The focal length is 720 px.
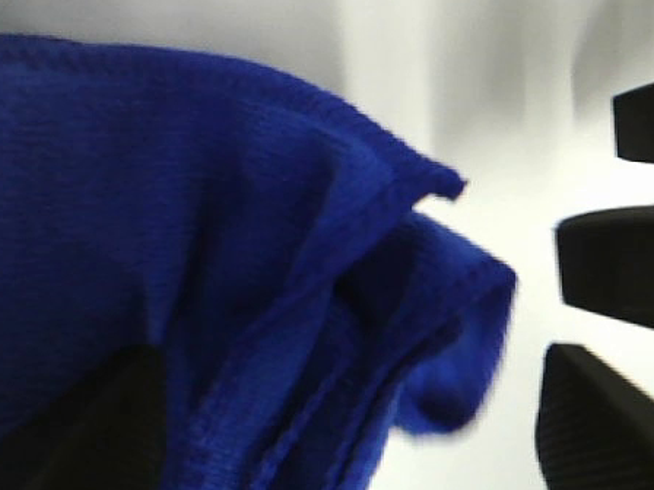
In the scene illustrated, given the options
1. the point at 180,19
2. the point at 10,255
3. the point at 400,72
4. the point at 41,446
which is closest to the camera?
the point at 41,446

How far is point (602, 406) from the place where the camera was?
0.319 feet

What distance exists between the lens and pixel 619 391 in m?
0.100

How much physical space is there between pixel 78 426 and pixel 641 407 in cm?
7.2

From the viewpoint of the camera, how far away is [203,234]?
0.127 metres

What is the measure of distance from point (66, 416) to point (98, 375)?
12 mm

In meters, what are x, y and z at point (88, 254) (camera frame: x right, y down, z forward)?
(-0.039, 0.001, 0.119)

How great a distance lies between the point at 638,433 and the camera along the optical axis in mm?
89

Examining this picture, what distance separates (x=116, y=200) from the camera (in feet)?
0.391

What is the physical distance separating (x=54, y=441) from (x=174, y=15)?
10.6 centimetres

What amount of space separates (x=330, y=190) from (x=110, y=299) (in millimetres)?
41

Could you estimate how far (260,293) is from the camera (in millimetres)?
127

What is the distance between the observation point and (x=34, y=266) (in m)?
0.116

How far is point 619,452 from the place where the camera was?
9.3 cm

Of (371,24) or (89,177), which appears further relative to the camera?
(371,24)

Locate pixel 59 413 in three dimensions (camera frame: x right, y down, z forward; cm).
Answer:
(-3.4, 2.1, 9.5)

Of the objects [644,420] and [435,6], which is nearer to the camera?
[644,420]

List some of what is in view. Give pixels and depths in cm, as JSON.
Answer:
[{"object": "towel", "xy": [107, 255], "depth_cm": 12.0}]
